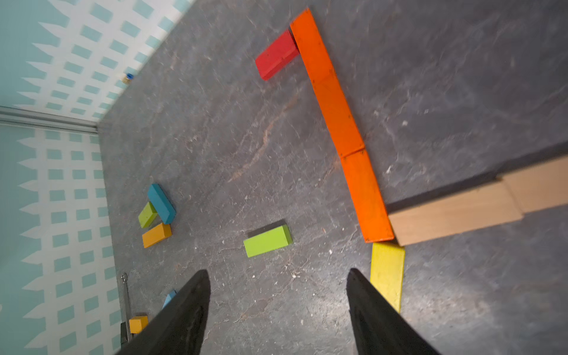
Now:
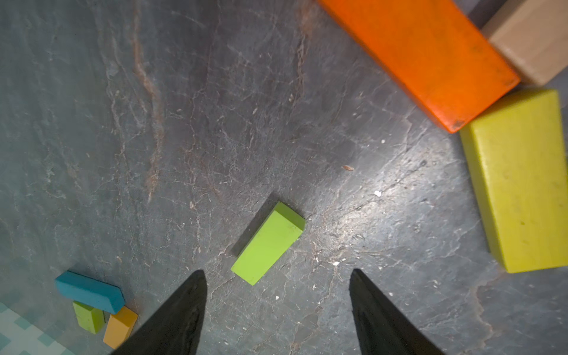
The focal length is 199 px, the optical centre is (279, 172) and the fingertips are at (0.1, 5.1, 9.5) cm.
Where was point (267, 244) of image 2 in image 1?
[267, 240]
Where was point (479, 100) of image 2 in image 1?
[377, 236]
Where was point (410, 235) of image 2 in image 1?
[335, 284]
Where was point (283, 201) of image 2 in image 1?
[288, 225]
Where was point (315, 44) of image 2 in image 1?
[335, 173]
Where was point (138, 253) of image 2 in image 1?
[202, 201]
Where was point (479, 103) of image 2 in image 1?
[377, 237]
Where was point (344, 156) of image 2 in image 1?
[324, 224]
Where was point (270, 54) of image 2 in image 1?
[317, 164]
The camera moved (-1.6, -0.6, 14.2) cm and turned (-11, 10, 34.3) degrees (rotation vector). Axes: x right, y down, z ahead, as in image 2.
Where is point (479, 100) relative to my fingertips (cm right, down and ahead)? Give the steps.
In image 1: (377, 236)
Lens distortion: small
Without the rotation = (377, 236) rotated by (11, -10, -34.3) degrees = (344, 145)
Parallax in x = 344 - 479 = -135 px
Pixels from centre = 344 - 279 = 65 px
Depth = (focal length * move right - pixels from centre * move ahead) / parallax = (199 * (-1.6) - 65 * 14.2) / (-135) = (-318.4 - 923) / (-135) = -1241.4 / (-135) = 9.2 cm
Right of the camera ~ 9.3 cm
Down from the camera ~ -3.1 cm
Offset = (right, down, depth) - fingertips = (9.3, -3.1, 9.2) - (0.1, 5.1, 9.5) = (9.2, -8.2, -0.3) cm
Between the fingers? no
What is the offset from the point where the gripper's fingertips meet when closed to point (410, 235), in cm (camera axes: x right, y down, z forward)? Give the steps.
In image 1: (335, 284)
Lens distortion: small, but non-square pixels can throw off triangulation
Depth by eye ~ 13.7 cm
Right of the camera ~ 9.1 cm
Down from the camera ~ 4.1 cm
Offset = (right, down, depth) - fingertips = (9.1, 4.1, 13.7) - (0.1, 5.1, 9.5) = (9.0, -1.0, 4.2) cm
Between the fingers? no
